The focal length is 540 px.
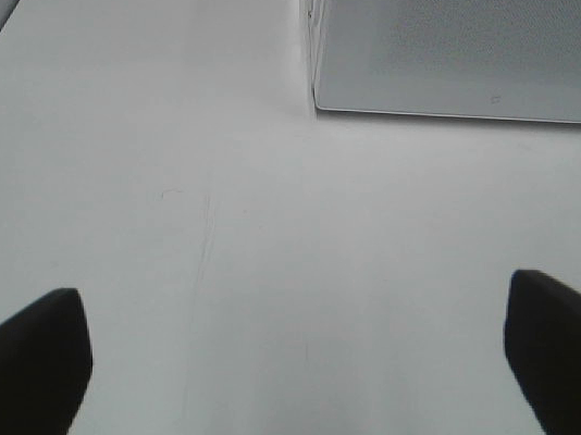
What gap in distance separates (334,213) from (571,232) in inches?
8.43

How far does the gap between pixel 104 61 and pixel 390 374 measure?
1.450 feet

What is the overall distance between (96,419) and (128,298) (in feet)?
0.29

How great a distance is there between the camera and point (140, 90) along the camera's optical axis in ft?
1.85

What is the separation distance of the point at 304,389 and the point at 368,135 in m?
0.27

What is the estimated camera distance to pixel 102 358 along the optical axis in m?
0.39

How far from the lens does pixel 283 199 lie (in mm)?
486

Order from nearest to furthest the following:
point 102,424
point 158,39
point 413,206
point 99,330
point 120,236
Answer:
1. point 102,424
2. point 99,330
3. point 120,236
4. point 413,206
5. point 158,39

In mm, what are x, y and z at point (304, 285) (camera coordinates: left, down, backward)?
(-11, 54, -434)

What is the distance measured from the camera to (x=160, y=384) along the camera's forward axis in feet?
1.25

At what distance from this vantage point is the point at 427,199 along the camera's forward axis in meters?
0.50

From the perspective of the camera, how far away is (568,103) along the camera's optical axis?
0.54 meters

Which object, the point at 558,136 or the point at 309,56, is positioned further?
the point at 309,56

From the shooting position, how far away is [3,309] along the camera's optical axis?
0.41 metres

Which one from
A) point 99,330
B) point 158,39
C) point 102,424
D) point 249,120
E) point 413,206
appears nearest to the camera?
point 102,424

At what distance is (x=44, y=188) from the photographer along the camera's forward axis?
1.566ft

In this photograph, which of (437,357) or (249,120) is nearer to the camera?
(437,357)

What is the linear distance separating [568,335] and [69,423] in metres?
0.10

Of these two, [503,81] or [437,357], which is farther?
[503,81]

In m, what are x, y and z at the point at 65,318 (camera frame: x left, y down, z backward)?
(0.045, 0.020, -0.112)

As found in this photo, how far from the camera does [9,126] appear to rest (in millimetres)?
520

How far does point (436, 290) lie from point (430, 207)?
0.09 meters

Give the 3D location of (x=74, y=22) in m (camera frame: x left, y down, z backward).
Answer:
(0.254, -0.230, -0.629)
